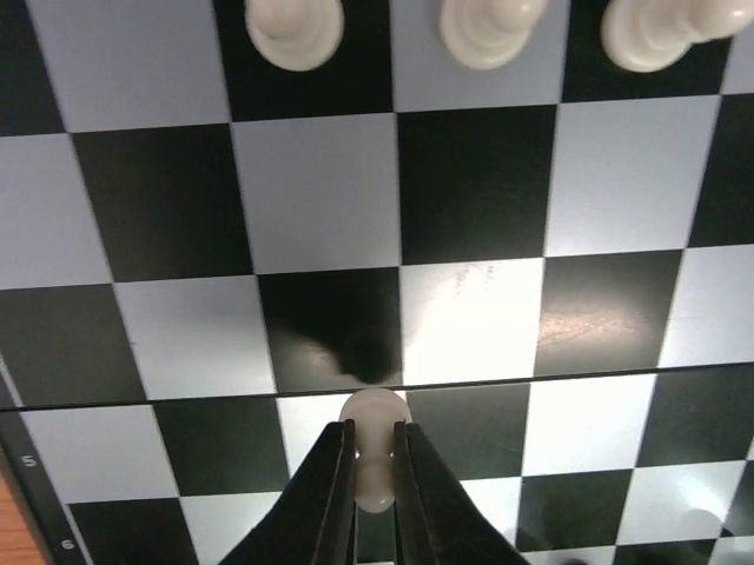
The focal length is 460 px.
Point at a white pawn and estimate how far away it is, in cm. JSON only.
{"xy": [648, 34], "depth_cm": 7.6}
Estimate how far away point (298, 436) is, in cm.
11.8
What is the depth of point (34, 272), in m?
0.099
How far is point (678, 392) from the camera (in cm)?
11.6
